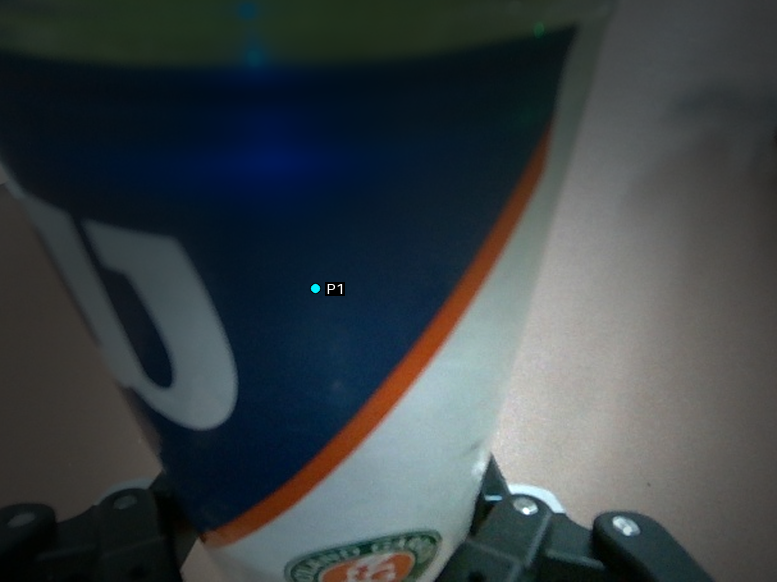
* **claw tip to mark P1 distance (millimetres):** 124
